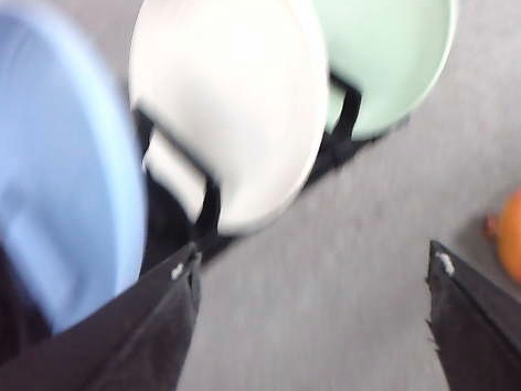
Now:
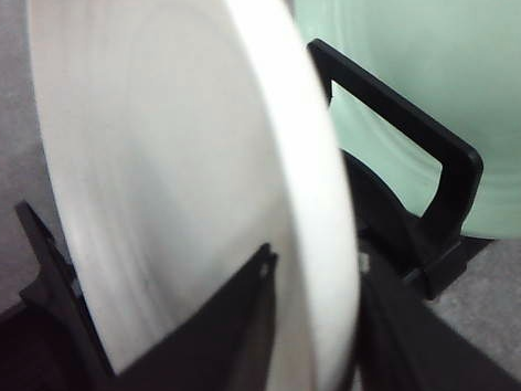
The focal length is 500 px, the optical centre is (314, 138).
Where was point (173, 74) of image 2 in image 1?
[230, 39]
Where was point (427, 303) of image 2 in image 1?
[336, 171]
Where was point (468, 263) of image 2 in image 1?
[357, 152]
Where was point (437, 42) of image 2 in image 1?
[343, 41]
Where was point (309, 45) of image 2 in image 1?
hidden
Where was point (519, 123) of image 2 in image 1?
[380, 79]
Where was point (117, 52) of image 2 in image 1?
[192, 30]
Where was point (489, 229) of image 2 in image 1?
[366, 129]
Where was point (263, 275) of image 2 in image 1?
on the gripper
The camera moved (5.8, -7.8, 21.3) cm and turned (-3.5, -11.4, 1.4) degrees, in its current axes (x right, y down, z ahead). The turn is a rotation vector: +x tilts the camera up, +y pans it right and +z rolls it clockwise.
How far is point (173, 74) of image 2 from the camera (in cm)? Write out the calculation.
Match in image 1: (230, 39)
Lens distortion: small
Corrected for the turn = (230, 39) rotated by (3.5, 11.4, -1.4) degrees = (327, 9)
Parallax in x = 327 − 173 = 154 px
Pixels from centre = 327 − 314 = 13 px
Depth = (focal length × move right − pixels from centre × move ahead) ÷ parallax = (500 × 5.8 − 13 × 21.3) ÷ 154 = (2900 − 276.9) ÷ 154 = 2623.1 ÷ 154 = 17.0 cm
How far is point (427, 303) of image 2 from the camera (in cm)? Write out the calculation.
Match in image 1: (336, 171)
Lens distortion: small
Corrected for the turn = (336, 171) rotated by (3.5, 11.4, -1.4) degrees = (438, 139)
Parallax in y = 139 − 303 = -164 px
Pixels from centre = 139 − 138 = 1 px
Depth = (focal length × move down − pixels from centre × move ahead) ÷ parallax = (500 × (-7.8) − 1 × 21.3) ÷ (-164) = (-3900 − 21.3) ÷ (-164) = -3921.3 ÷ (-164) = 23.9 cm
